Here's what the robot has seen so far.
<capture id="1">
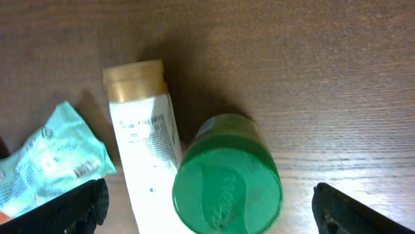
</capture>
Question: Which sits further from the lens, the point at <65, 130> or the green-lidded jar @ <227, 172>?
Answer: the point at <65, 130>

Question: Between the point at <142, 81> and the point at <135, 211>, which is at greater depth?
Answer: the point at <135, 211>

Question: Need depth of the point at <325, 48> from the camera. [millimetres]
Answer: 175 millimeters

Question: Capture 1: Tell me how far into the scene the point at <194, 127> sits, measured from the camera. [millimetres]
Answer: 206 millimeters

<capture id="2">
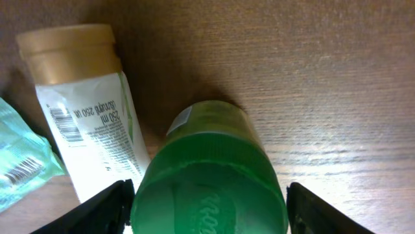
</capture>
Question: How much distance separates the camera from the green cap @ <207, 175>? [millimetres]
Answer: 79 millimeters

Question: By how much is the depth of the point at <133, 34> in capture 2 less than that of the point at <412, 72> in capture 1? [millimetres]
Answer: 26 millimeters

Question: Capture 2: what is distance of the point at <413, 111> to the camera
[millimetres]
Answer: 152 millimeters

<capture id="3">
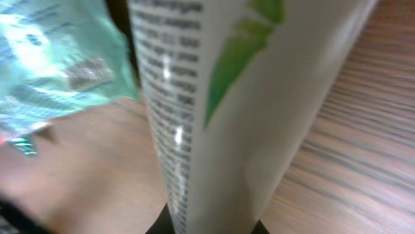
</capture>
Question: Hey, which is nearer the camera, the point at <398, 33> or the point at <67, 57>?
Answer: the point at <398, 33>

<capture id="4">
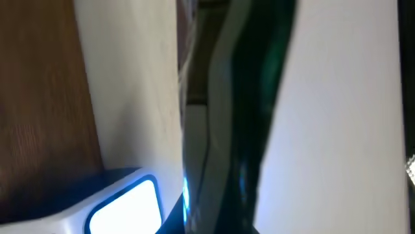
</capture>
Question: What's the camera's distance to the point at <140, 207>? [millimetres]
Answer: 216 millimeters

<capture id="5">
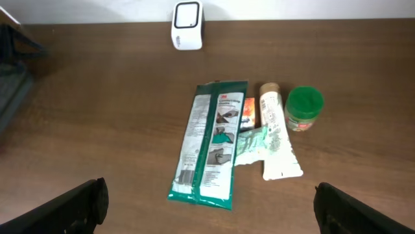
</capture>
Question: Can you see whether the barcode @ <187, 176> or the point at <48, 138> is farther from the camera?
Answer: the point at <48, 138>

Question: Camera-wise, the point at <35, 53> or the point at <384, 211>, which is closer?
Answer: the point at <384, 211>

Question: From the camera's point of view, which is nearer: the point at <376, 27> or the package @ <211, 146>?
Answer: the package @ <211, 146>

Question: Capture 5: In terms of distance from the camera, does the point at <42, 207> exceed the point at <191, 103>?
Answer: no

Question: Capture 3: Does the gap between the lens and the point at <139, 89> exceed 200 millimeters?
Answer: no

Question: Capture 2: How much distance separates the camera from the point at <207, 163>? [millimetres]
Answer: 78 millimeters

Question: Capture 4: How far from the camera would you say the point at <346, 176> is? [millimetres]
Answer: 237 millimeters

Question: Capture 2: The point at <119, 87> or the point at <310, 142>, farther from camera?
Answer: the point at <310, 142>

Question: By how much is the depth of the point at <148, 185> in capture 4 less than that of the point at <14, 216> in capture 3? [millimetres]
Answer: 174 millimeters

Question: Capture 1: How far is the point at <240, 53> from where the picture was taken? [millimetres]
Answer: 184 millimeters

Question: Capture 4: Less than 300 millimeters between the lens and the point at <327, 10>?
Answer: yes

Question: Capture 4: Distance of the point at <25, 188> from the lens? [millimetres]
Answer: 184 millimeters

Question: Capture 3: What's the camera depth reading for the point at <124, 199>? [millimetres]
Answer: 189 millimeters

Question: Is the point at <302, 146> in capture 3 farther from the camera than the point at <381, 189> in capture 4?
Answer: no

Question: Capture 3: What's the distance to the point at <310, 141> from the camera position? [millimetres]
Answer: 91 millimeters

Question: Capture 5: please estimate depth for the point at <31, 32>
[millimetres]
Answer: 860 millimeters

